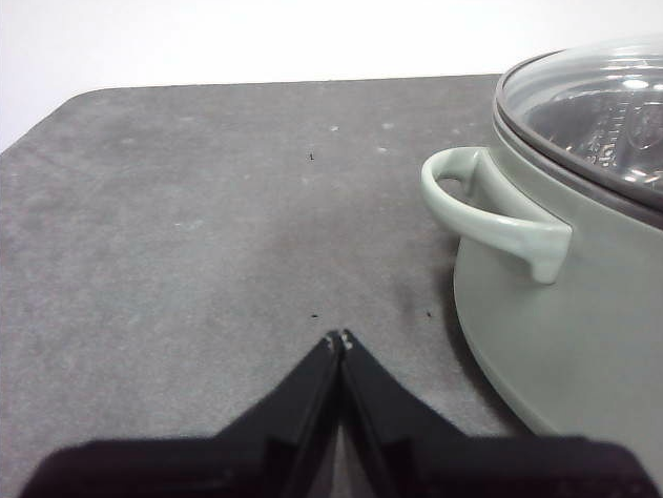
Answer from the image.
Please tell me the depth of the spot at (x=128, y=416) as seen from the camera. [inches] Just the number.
9.8
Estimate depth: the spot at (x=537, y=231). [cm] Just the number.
16.9
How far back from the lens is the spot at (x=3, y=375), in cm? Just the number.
27.2
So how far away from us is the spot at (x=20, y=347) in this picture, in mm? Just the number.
289
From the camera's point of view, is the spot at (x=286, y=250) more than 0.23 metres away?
Yep.
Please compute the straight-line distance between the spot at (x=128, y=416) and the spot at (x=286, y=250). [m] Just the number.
0.160
